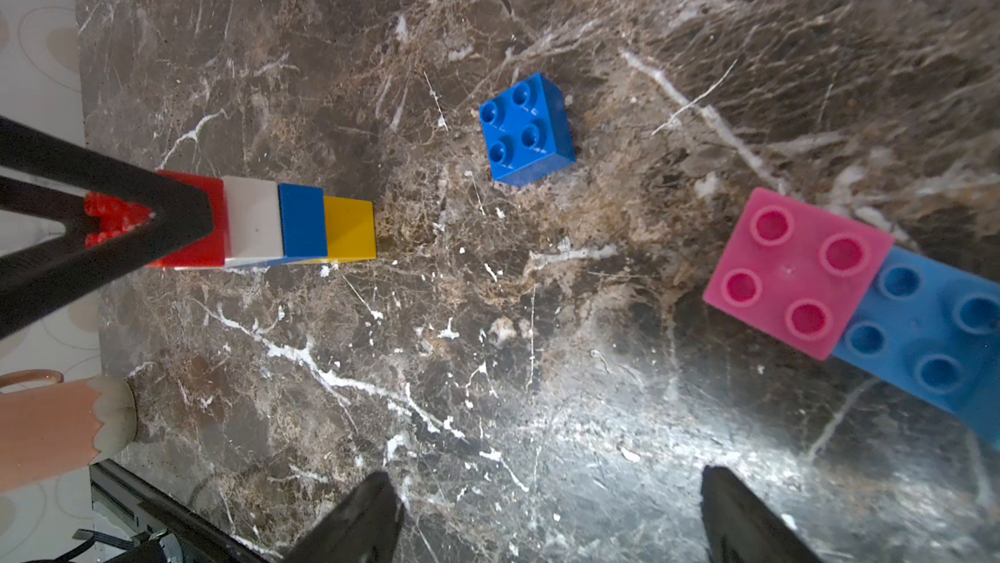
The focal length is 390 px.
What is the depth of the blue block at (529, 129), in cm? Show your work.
True size: about 3.5 cm
Edges: (485, 139), (568, 121)
Size in pixels = sqrt((568 - 485)^2 + (139 - 121)^2) = 85 px
Depth = focal length * true size / size in pixels = 390 * 3.5 / 85 = 16.1 cm
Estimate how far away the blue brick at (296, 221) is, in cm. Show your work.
True size: about 3.3 cm
Edges: (296, 185), (296, 261)
Size in pixels = 261 - 185 = 76 px
Depth = focal length * true size / size in pixels = 390 * 3.3 / 76 = 16.9 cm
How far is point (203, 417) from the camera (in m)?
0.356
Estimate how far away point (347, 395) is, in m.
0.250
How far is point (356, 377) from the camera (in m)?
0.245
